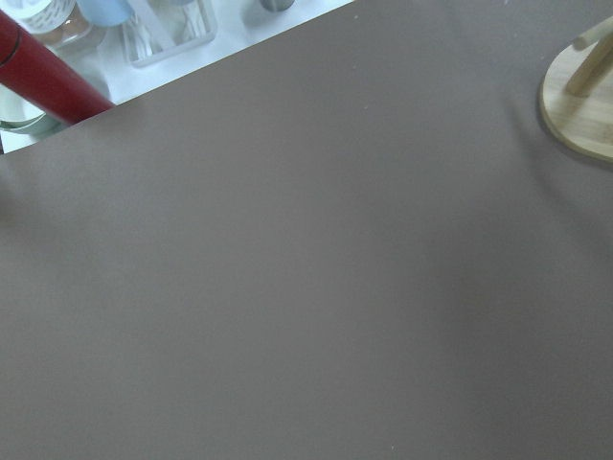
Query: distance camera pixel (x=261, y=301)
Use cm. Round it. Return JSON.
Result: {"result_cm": 46}
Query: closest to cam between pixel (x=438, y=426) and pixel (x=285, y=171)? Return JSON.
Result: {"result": "pixel (x=438, y=426)"}
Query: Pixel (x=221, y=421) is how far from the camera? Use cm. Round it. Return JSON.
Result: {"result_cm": 44}
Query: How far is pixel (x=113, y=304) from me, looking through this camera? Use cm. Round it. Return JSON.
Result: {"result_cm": 48}
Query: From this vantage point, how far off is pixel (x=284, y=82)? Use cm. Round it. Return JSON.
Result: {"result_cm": 50}
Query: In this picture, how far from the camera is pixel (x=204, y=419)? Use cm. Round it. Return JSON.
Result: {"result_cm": 44}
